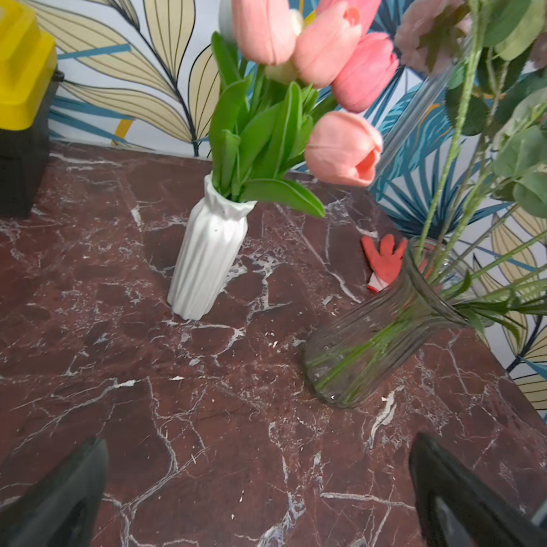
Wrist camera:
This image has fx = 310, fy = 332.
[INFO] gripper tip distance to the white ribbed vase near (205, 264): 24.1 cm
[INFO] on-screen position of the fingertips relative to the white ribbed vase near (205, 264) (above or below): below
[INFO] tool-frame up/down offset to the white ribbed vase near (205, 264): 5.1 cm down
